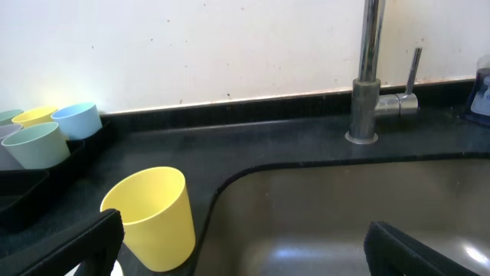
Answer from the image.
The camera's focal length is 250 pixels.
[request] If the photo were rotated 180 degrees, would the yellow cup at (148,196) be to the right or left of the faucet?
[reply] right
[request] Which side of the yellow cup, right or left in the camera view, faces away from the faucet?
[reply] left
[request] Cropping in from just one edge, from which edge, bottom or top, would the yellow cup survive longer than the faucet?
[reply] top
